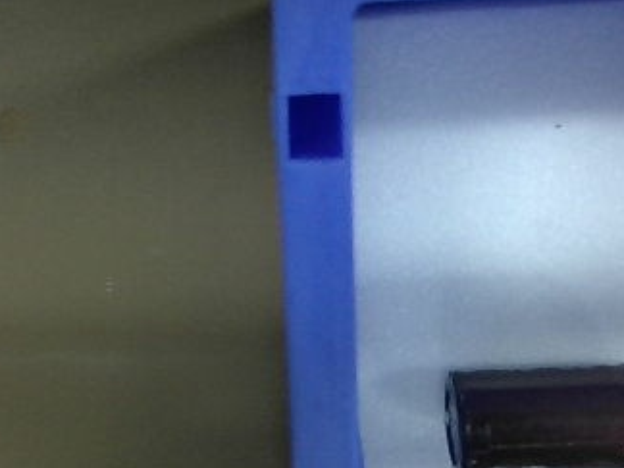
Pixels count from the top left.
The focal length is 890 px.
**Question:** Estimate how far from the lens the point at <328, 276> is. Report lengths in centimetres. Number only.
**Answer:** 14.0

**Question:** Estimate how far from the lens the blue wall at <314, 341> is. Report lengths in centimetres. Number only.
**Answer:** 14.3

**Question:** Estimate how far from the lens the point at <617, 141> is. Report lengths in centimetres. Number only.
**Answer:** 25.2

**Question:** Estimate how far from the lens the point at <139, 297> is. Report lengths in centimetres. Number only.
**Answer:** 28.6

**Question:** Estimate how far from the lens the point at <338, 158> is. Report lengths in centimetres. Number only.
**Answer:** 13.4

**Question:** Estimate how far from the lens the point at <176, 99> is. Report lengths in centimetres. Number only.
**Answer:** 26.9

